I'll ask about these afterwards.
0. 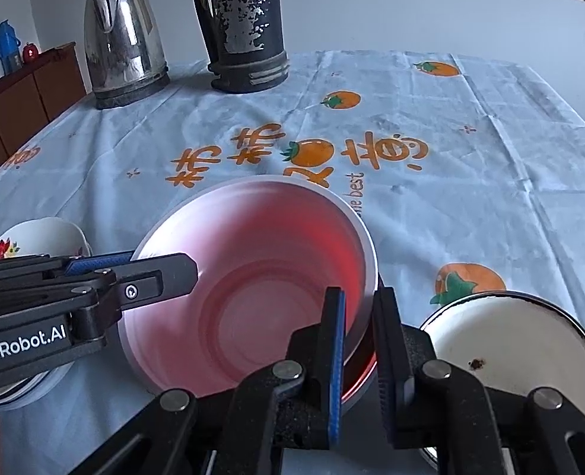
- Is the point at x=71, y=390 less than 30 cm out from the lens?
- Yes.
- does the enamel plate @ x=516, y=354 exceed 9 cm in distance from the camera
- Yes.
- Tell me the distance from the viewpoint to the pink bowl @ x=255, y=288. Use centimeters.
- 19.3 cm.
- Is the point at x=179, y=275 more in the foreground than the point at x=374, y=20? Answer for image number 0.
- Yes.
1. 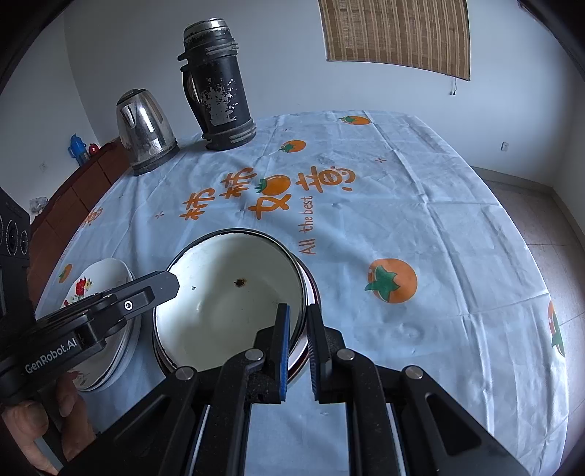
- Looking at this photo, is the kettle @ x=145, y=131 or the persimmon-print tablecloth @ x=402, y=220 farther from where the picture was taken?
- The kettle.
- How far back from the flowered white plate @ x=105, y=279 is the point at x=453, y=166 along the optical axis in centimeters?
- 11.0 cm.
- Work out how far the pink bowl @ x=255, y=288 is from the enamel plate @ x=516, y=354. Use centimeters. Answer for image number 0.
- 15.2 cm.
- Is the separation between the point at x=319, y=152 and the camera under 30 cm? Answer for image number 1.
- No.
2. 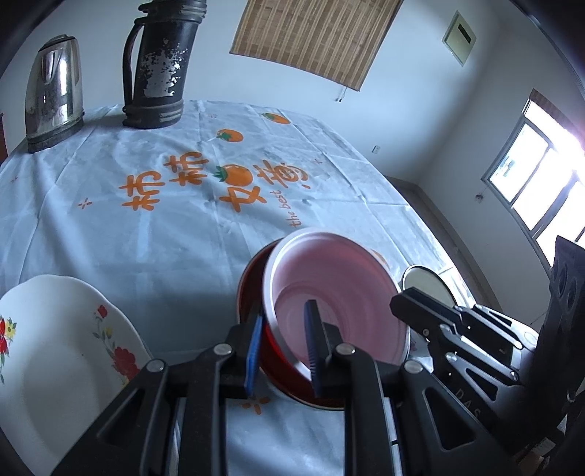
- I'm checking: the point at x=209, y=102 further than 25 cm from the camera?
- Yes.
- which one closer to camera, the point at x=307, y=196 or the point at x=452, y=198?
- The point at x=307, y=196.
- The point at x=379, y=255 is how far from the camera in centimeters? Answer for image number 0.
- 26.4 cm.
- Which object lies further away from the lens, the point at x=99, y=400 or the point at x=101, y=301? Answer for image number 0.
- The point at x=99, y=400.
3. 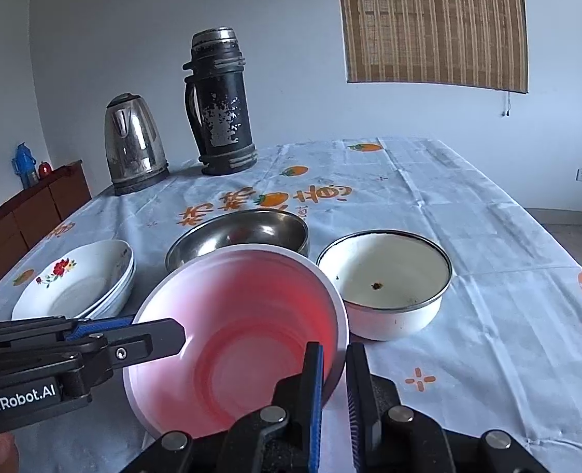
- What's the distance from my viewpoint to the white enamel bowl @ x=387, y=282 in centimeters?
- 28.4 cm.
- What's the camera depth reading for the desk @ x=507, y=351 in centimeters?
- 19.0 cm.
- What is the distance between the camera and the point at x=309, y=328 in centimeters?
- 16.2 cm.
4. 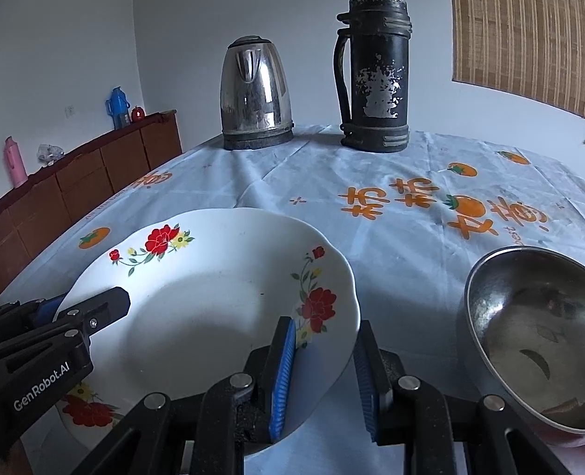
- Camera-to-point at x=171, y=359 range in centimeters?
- 14.2 cm.
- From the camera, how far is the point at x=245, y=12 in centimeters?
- 151.6 cm.
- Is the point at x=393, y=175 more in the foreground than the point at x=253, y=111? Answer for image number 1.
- Yes.
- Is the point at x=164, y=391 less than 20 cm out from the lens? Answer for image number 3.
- Yes.
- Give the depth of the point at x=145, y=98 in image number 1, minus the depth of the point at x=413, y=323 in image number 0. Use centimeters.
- 17.3 cm.
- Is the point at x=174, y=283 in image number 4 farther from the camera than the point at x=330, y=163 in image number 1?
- No.
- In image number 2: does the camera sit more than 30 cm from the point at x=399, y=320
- No.
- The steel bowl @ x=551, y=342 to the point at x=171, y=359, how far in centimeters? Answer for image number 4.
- 22.9 cm.
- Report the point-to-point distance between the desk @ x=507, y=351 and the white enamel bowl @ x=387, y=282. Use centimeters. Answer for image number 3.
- 12.8 cm.
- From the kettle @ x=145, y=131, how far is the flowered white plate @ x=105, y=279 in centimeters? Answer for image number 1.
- 44.6 cm.
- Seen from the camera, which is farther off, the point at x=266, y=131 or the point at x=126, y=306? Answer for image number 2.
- The point at x=266, y=131.
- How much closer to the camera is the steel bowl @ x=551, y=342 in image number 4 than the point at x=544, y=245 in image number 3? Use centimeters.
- 18.7 cm.
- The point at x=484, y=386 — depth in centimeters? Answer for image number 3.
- 17.1 cm.
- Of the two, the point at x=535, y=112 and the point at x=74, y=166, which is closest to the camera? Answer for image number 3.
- The point at x=535, y=112.
